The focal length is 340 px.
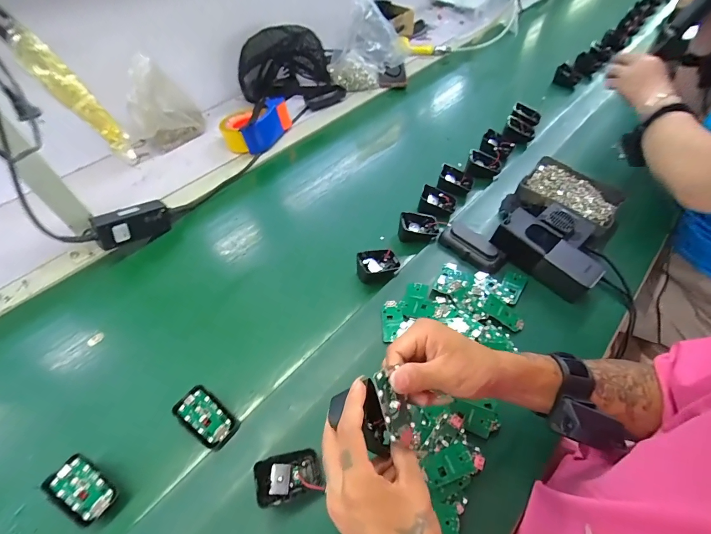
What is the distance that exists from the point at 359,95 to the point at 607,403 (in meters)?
0.849

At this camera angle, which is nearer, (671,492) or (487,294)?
(671,492)

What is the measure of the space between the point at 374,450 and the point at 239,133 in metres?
0.640

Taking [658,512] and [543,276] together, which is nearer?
[658,512]

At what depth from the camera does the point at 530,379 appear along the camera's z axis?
0.331 metres

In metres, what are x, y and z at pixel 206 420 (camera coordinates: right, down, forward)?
(-0.177, 0.182, 0.410)

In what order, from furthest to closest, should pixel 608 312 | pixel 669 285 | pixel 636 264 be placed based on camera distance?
pixel 669 285, pixel 636 264, pixel 608 312

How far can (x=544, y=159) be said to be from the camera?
2.182 ft

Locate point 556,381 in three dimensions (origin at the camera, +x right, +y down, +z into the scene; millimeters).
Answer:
(198, 112, 339)

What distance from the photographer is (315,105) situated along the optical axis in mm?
913

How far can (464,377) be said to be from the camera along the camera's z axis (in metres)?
0.300

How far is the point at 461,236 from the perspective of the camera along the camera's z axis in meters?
0.571

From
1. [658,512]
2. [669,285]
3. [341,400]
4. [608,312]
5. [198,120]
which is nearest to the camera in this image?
[658,512]

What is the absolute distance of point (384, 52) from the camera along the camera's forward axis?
2.841 ft

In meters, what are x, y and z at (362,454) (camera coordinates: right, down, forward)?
(0.005, 0.137, 0.252)

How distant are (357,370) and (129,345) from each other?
1.622ft

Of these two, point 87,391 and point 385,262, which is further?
point 87,391

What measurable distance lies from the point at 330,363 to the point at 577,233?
0.435m

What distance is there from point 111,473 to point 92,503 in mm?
318

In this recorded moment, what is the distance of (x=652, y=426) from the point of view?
339 millimetres

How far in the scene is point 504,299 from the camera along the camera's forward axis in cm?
52.0

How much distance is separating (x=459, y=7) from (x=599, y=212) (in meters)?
1.088

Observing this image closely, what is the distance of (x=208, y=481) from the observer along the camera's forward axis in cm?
39.7
